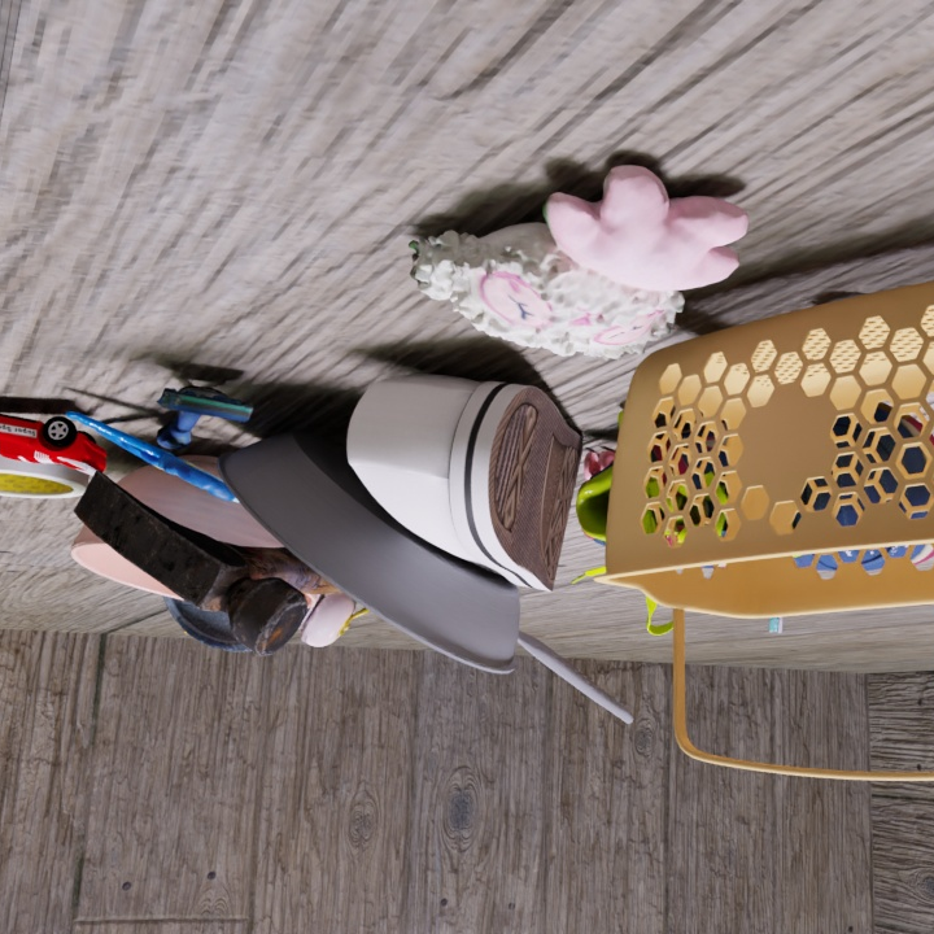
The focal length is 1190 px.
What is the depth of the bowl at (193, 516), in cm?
76.8
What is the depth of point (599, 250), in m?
0.38
